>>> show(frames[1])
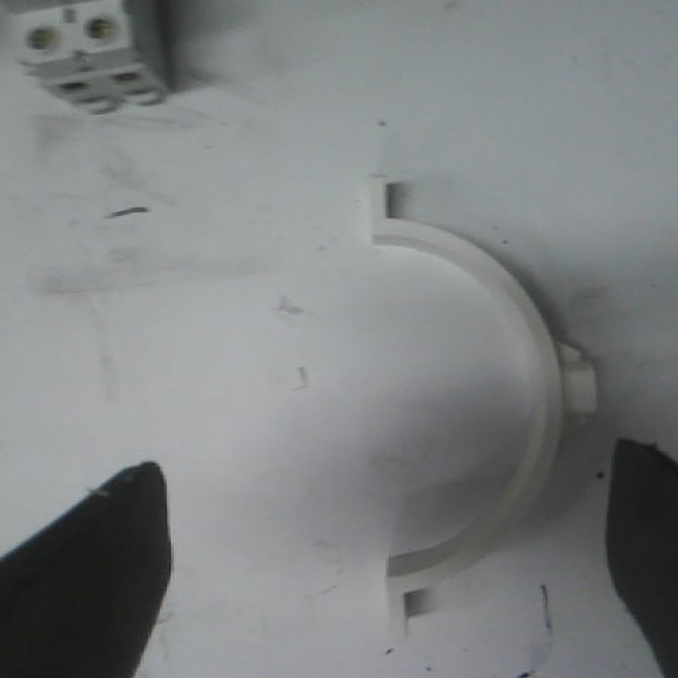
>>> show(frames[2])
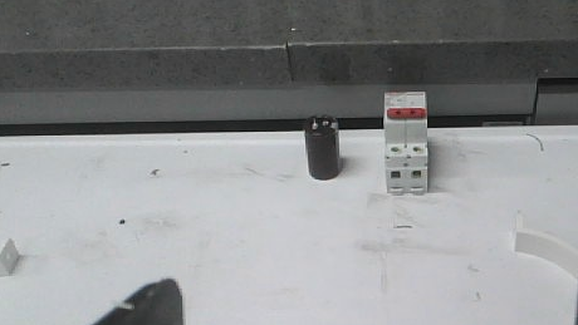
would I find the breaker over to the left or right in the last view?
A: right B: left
A
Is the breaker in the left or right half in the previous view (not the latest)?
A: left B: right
A
